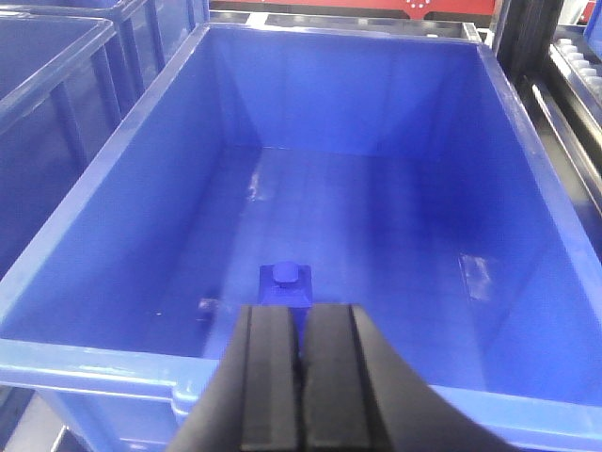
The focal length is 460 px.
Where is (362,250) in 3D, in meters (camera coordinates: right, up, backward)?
(0.069, -0.044, -0.520)

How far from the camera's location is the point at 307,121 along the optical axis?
64.1cm

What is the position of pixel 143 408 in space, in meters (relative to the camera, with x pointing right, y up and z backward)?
(-0.089, -0.111, -0.265)

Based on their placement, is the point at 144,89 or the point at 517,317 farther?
the point at 144,89

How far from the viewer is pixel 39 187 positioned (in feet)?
1.608

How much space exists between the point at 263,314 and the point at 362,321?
2.2cm

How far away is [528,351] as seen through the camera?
34.5cm

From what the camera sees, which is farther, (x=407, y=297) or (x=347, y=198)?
(x=347, y=198)

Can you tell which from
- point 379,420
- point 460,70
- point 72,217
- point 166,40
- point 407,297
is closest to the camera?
point 379,420

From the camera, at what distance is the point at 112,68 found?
0.622m

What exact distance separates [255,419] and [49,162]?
19.82 inches

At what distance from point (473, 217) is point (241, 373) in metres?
0.450

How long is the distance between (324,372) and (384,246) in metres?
0.448

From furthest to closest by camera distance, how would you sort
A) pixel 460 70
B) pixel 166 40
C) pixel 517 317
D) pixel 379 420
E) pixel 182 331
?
pixel 166 40, pixel 460 70, pixel 182 331, pixel 517 317, pixel 379 420

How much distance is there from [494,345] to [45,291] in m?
0.347

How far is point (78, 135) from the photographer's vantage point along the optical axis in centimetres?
53.6

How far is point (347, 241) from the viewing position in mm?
530

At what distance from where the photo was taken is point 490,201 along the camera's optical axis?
453mm

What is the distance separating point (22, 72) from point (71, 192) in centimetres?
42.3

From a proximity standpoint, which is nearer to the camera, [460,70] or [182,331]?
[182,331]

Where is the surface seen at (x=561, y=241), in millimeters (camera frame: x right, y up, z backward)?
(173, -20, -313)

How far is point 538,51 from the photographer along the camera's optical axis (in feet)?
2.893

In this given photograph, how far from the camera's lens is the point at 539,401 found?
0.223 meters
